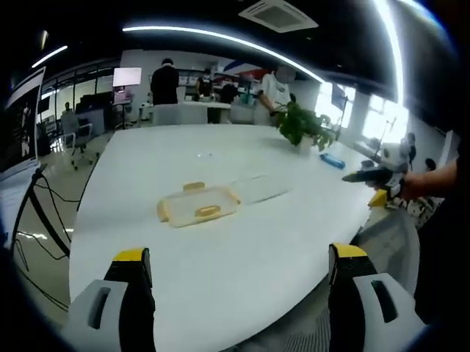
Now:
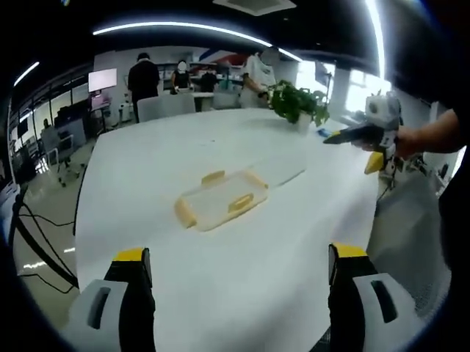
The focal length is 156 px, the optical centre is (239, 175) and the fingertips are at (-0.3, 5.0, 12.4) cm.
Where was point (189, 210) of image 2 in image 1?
[165, 209]
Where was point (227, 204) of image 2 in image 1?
[194, 210]
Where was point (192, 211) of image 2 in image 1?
[166, 210]
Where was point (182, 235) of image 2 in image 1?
[156, 226]
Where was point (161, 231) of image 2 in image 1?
[142, 220]
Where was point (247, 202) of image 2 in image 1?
[213, 211]
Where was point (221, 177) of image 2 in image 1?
[201, 188]
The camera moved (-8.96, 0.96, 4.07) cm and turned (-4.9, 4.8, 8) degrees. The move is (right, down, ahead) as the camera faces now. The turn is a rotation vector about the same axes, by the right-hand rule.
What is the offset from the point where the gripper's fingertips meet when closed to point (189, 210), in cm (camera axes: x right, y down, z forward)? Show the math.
Same point in image 1: (165, 209)
Lens distortion: too large to triangulate
Estimated depth: about 27.4 cm
Right of the camera: about -9.4 cm
Down from the camera: about 6.5 cm
Offset = (right, down, depth) - fingertips = (-9.4, 6.5, 27.4) - (-0.3, 5.0, 12.4) = (-9.1, 1.5, 15.0) cm
Between the fingers? no
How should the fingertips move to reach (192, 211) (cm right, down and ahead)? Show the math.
Same point in image 1: (166, 210)
Lens distortion: too large to triangulate
Estimated depth: about 27.7 cm
Right of the camera: about -8.9 cm
Down from the camera: about 6.7 cm
Offset = (right, down, depth) - fingertips = (-8.9, 6.7, 27.7) - (-0.3, 5.0, 12.4) = (-8.6, 1.7, 15.3) cm
Between the fingers? no
